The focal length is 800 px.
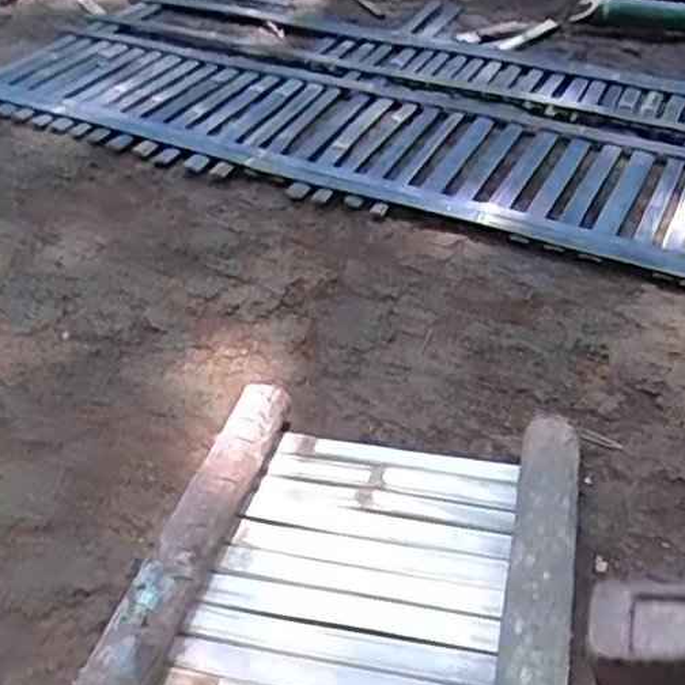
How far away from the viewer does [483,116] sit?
152.1 centimetres

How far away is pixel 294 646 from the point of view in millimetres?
779

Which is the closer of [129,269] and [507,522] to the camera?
[507,522]

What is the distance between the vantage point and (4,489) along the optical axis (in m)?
0.960

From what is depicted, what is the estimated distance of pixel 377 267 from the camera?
1219 mm

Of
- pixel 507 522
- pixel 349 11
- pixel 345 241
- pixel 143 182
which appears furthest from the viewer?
pixel 349 11

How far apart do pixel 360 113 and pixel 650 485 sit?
0.939 meters

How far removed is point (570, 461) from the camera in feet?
2.798

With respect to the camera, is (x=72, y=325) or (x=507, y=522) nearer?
(x=507, y=522)

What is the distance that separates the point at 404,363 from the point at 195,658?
461 mm

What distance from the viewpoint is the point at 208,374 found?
1082 mm

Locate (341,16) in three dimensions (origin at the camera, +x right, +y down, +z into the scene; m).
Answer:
(0.000, -0.789, 1.960)

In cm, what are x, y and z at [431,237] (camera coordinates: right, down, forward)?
(14.1, -16.7, 126.8)

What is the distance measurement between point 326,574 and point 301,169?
0.770 m

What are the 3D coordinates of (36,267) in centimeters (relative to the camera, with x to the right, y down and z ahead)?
(-46.2, -11.4, 124.7)

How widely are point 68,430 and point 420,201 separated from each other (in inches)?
24.83

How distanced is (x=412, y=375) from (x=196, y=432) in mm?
284

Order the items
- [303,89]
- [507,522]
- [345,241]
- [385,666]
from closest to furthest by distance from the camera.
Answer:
[385,666]
[507,522]
[345,241]
[303,89]

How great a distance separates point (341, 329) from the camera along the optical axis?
3.680 ft

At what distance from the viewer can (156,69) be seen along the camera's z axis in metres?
1.715

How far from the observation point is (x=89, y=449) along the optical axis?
3.312 ft

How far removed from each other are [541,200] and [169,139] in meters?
0.672

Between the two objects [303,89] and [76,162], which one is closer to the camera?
[76,162]
